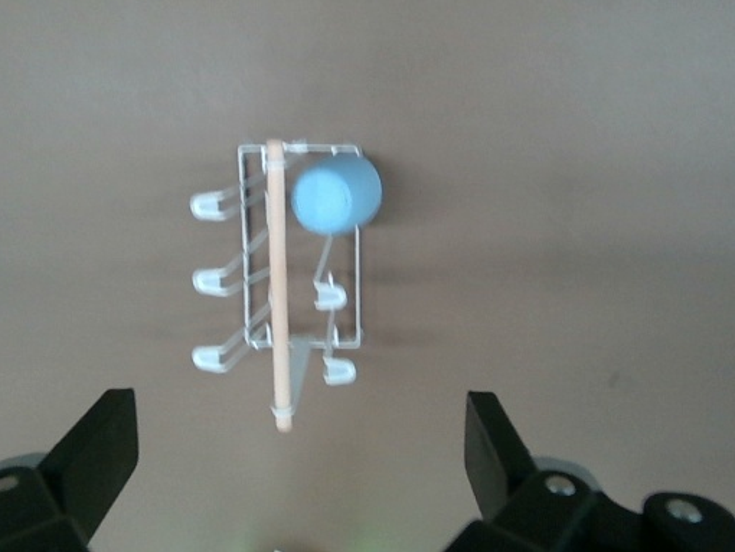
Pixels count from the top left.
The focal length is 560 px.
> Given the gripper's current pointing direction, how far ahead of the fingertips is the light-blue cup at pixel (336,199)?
30.2 cm
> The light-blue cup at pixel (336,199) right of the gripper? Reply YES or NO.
YES
